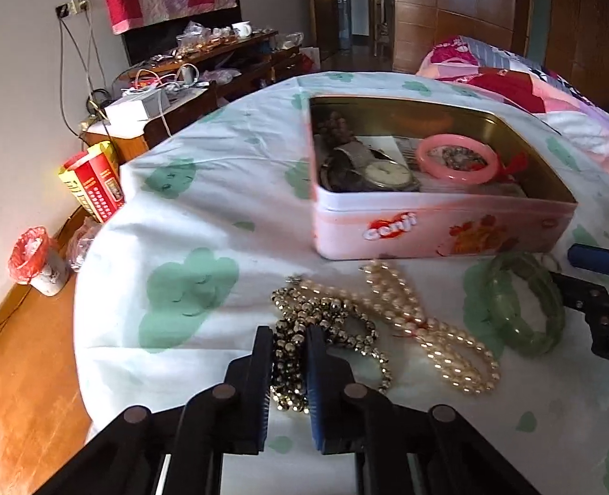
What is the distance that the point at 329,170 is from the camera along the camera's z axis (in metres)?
0.191

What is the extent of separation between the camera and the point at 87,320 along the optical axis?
0.490 ft

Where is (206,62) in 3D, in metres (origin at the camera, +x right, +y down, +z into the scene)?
(-0.468, -0.928, 1.172)

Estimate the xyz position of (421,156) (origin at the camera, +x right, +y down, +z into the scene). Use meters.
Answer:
(0.104, -0.081, 0.236)

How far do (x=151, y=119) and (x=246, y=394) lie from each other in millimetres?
1064

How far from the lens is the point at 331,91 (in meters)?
0.351

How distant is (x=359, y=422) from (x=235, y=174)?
20.1 cm

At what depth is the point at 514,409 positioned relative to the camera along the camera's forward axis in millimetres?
101

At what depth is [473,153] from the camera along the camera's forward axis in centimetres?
25.0

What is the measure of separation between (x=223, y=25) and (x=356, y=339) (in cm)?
192.6

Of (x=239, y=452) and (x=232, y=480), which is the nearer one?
(x=239, y=452)

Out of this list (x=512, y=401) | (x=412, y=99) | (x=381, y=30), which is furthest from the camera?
(x=381, y=30)

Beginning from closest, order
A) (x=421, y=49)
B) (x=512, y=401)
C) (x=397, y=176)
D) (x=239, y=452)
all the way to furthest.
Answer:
(x=239, y=452) → (x=512, y=401) → (x=397, y=176) → (x=421, y=49)

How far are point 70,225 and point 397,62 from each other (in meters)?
3.210

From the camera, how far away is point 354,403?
70 millimetres

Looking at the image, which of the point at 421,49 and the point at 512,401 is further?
the point at 421,49

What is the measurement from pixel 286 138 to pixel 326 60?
345.8 cm

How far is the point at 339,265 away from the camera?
167 millimetres

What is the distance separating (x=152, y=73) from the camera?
1.005m

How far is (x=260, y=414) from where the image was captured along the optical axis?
0.067 m

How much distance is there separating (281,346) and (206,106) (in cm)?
127.7

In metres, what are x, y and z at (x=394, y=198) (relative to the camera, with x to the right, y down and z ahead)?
(0.045, -0.025, 0.139)

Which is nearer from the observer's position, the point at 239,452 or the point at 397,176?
the point at 239,452
